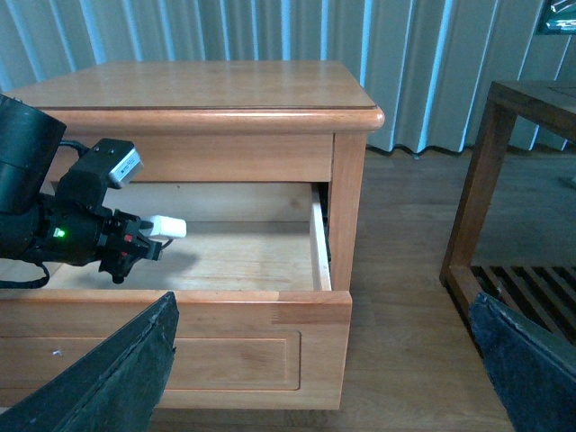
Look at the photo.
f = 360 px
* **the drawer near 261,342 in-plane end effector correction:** 3.1cm left / 16.3cm down
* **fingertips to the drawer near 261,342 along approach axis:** 12.7cm
